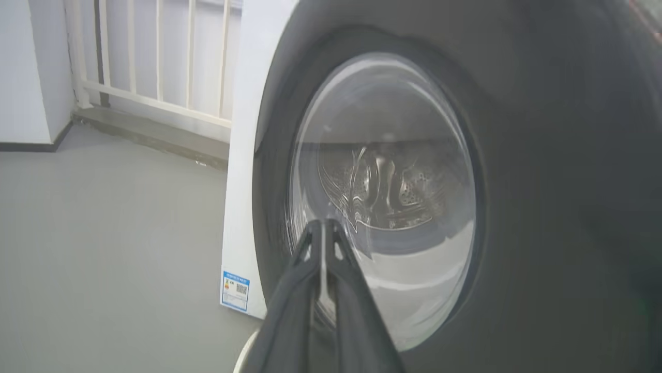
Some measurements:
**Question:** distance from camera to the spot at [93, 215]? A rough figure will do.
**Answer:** 80 centimeters

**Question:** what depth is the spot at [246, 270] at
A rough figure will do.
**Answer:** 55 centimeters

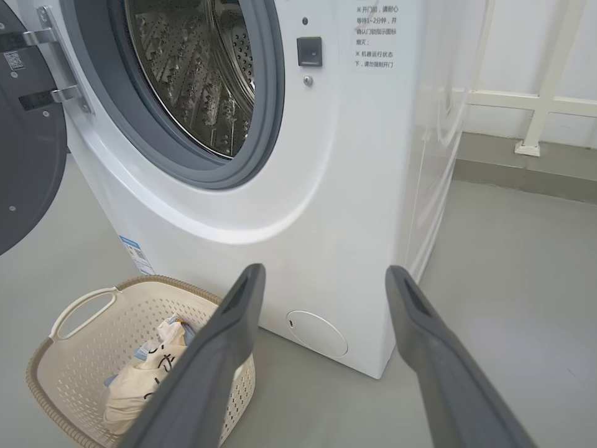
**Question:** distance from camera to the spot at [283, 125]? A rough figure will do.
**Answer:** 30 centimeters

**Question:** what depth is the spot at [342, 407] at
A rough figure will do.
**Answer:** 44 centimeters

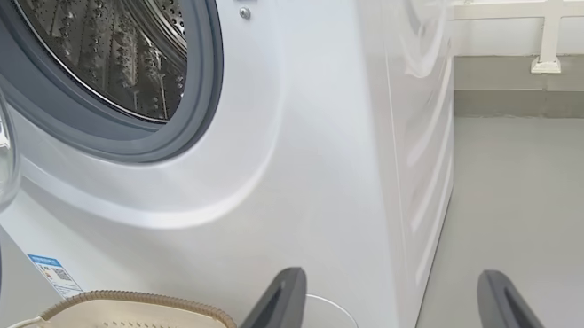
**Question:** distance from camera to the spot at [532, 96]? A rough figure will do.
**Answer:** 95 centimeters

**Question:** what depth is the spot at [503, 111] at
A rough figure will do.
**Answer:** 99 centimeters

